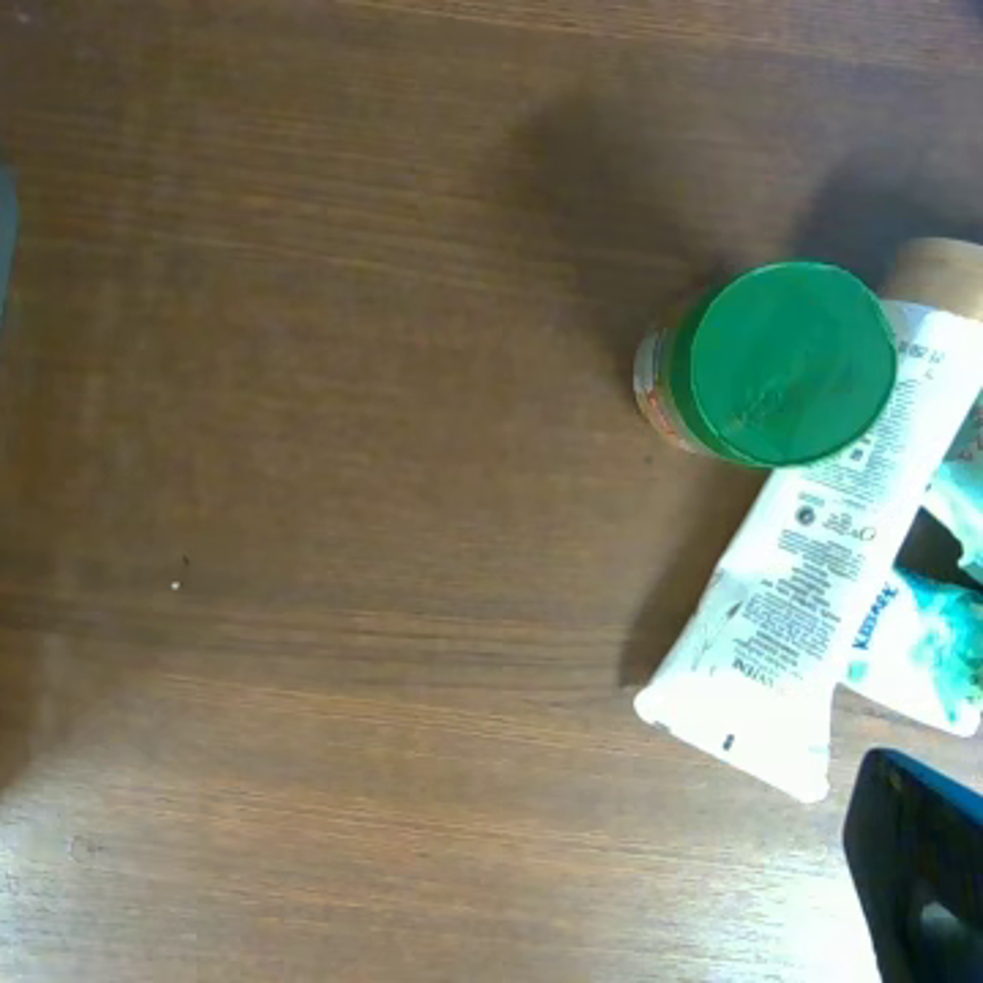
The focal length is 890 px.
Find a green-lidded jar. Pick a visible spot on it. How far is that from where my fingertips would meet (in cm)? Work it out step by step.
Where the fingertips would meet: at (411, 807), depth ≈ 9.5 cm
Green-lidded jar: at (763, 378), depth ≈ 27.8 cm
Forward = object depth - fingertip depth = 27.8 - 9.5 = 18.3 cm
Right of the fingertips ≈ 10.9 cm
Down from the fingertips ≈ -7.0 cm
Total distance = √(forward² + right² + down²) = √(18.3² + 10.9² + (-7.0)²) = 22.4 cm
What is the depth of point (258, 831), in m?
0.385
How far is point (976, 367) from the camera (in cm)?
31.0
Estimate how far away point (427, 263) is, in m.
0.359
